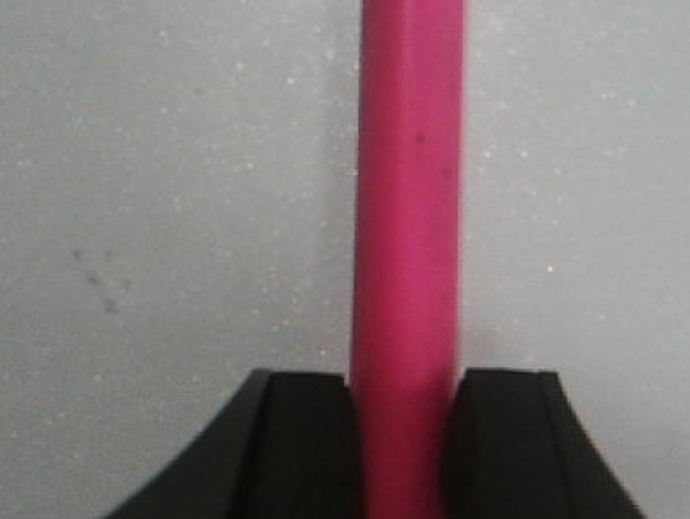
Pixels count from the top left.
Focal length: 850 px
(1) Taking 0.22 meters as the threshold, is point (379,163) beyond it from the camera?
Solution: no
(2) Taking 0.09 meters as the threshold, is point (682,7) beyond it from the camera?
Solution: yes
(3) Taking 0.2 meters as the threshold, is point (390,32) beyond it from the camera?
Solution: no
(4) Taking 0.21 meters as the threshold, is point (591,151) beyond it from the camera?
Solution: no
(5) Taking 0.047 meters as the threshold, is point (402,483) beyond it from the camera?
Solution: yes
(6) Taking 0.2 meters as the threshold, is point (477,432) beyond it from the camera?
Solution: no
